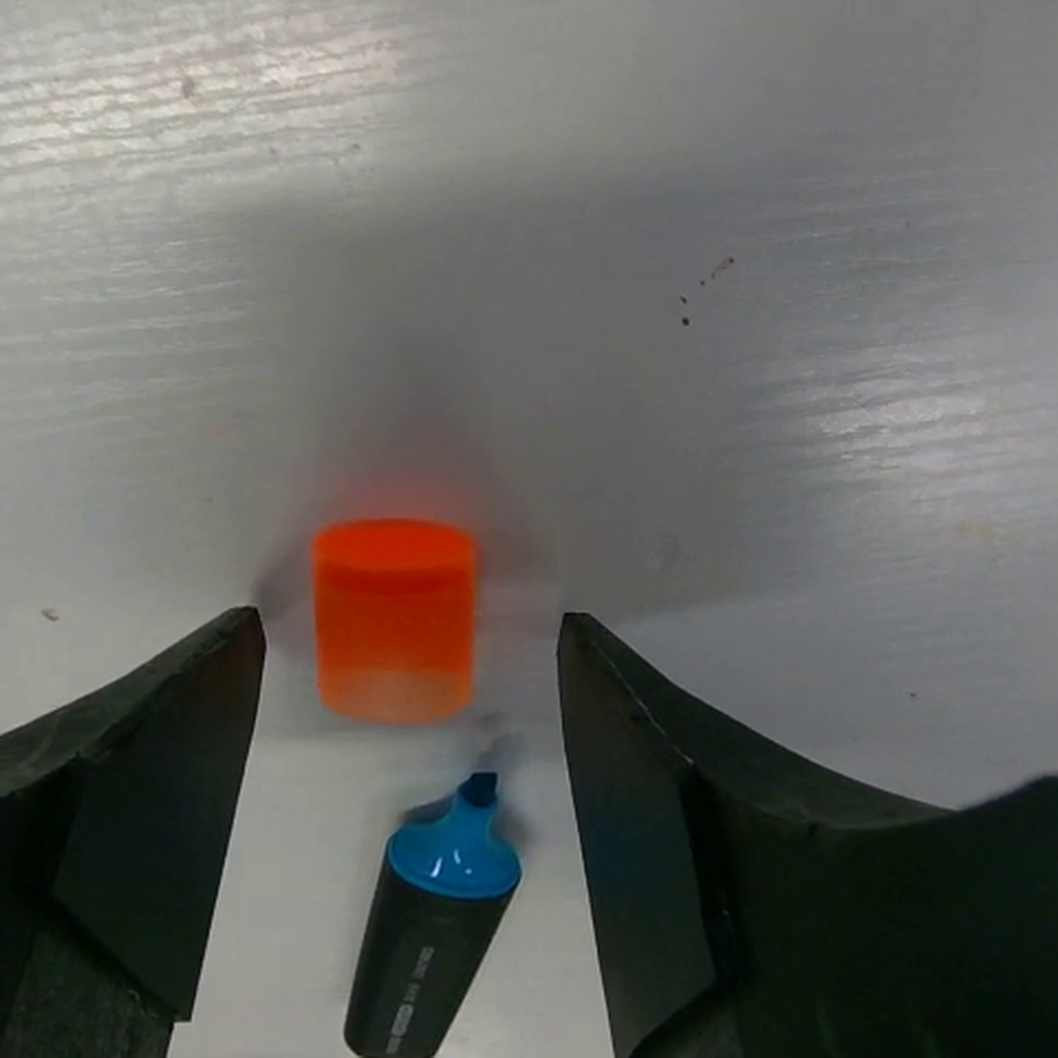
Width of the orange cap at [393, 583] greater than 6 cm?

nope

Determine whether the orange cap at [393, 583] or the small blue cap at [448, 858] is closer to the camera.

The orange cap is in front.

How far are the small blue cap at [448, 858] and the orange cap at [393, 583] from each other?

Around 6.3 cm.

